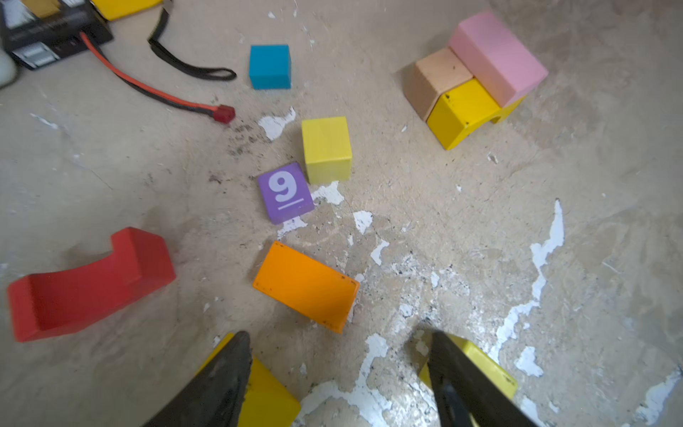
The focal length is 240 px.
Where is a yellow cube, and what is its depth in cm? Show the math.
Position in the image: (327, 148)
Endpoints: (304, 153), (351, 148)
Apparent span = sqrt((351 - 304)^2 + (153 - 148)^2) = 47 px
True span ≈ 2.9 cm
Distance = focal length * true span / apparent span = 240 * 2.9 / 47 = 14.8 cm
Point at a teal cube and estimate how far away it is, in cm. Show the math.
Position in the image: (269, 67)
Endpoints: (249, 67), (290, 67)
Apparent span = 290 - 249 = 41 px
True span ≈ 3.2 cm
Distance = focal length * true span / apparent span = 240 * 3.2 / 41 = 18.7 cm
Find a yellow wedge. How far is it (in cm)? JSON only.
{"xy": [269, 399], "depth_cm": 11.9}
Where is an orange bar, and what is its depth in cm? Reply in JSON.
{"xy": [307, 286], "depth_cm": 13.9}
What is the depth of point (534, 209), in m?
0.174
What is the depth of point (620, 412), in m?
0.139
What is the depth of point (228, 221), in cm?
16.4
